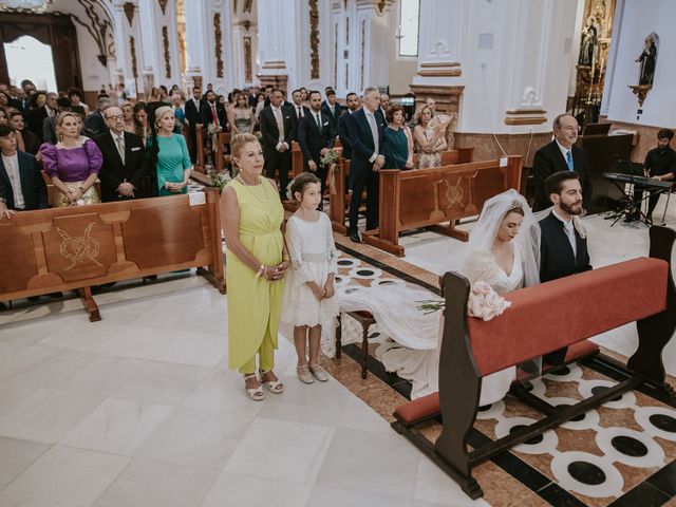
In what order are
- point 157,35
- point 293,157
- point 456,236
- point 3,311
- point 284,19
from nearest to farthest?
point 3,311
point 456,236
point 293,157
point 284,19
point 157,35

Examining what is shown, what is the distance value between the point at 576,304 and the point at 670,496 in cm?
101

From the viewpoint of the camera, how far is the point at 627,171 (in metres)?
7.71

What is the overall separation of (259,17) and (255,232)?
10.6 metres

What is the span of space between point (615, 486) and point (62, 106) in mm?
8646

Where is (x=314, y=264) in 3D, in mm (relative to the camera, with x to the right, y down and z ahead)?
(-146, 68, 3436)

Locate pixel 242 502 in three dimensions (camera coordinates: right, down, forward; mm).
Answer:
(-462, 1203, 2697)

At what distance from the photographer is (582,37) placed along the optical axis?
16.4m

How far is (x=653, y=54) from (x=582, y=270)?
29.2 ft

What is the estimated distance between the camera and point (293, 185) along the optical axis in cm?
338

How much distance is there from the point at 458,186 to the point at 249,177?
14.0 feet

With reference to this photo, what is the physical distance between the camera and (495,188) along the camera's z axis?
7.38 metres

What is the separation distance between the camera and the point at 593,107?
16406 millimetres

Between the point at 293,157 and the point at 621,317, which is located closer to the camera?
the point at 621,317

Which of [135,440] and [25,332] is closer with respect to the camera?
[135,440]

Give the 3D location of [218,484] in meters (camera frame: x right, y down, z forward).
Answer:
(-0.61, 1.17, 2.82)

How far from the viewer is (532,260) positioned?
3.37 metres

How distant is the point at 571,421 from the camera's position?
333cm

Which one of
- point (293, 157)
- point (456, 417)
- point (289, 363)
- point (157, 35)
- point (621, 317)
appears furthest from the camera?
point (157, 35)

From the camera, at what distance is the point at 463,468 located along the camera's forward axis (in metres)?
2.79

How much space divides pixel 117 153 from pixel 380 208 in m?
2.91

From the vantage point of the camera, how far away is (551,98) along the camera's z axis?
8555mm
